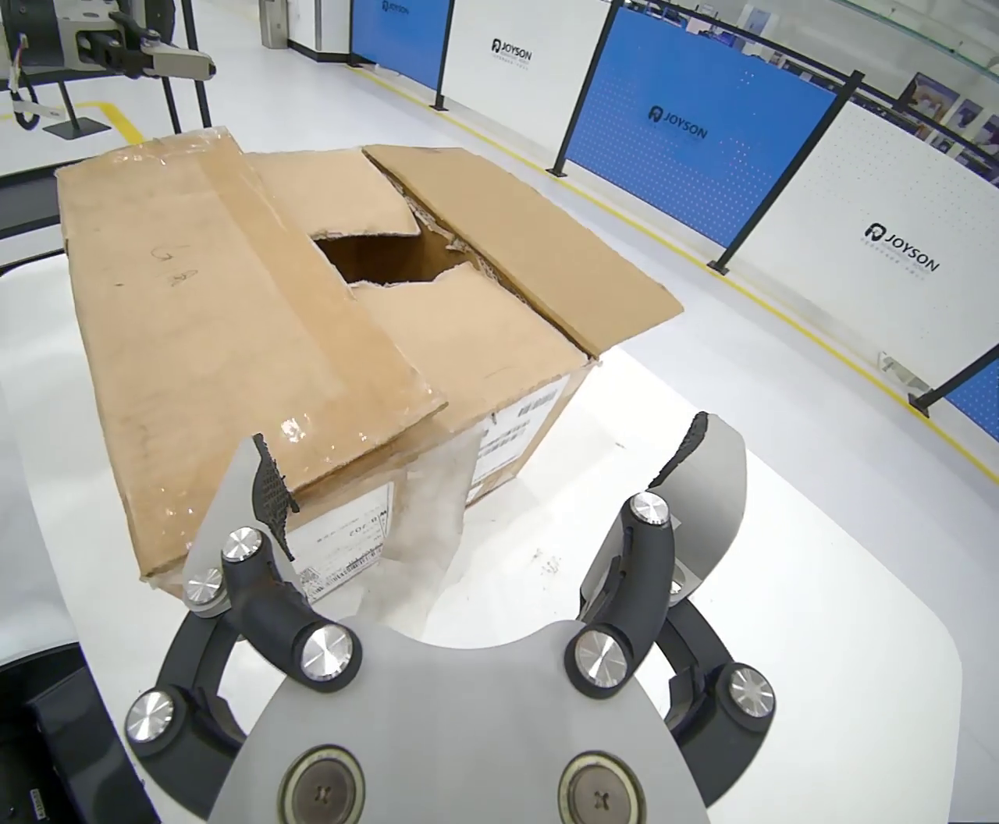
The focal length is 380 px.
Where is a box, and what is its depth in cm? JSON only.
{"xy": [400, 378], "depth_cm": 17.8}
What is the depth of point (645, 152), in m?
2.449
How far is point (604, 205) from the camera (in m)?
2.662
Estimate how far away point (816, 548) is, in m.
0.379
